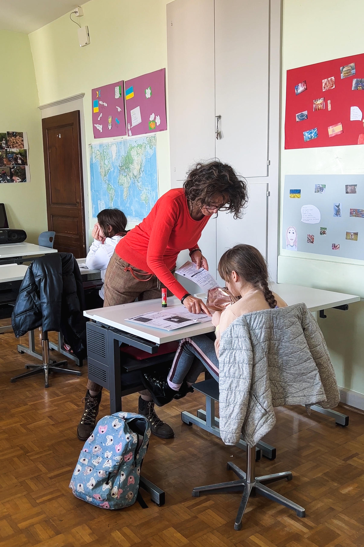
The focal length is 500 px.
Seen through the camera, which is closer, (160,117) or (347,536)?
(347,536)

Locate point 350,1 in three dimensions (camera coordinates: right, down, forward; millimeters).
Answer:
(915, -1475, 2721)

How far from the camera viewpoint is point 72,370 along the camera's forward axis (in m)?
3.60

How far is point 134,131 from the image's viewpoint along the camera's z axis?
180 inches

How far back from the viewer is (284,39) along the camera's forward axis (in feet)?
10.2

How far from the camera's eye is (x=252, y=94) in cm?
336

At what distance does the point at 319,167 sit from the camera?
3.01 m

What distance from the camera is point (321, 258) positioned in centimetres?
311

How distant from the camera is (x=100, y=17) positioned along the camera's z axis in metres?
4.80

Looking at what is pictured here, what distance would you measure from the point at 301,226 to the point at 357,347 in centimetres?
81

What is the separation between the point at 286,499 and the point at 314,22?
8.40 feet

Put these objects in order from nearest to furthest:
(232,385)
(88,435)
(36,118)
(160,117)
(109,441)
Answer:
(232,385), (109,441), (88,435), (160,117), (36,118)

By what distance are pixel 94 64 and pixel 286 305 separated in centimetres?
390

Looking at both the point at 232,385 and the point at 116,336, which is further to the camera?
the point at 116,336

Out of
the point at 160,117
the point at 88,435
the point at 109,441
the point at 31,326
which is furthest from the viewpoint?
the point at 160,117

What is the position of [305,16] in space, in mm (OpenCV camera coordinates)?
(731, -1514, 2961)

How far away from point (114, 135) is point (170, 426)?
3057mm

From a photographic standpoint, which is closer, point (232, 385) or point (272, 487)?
point (232, 385)

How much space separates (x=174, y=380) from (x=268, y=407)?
548 mm

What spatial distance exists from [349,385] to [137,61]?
3226 millimetres

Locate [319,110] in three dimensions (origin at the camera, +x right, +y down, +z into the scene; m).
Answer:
(0.81, -0.96, 2.96)

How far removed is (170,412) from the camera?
117 inches

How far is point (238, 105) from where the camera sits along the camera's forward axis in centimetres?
349
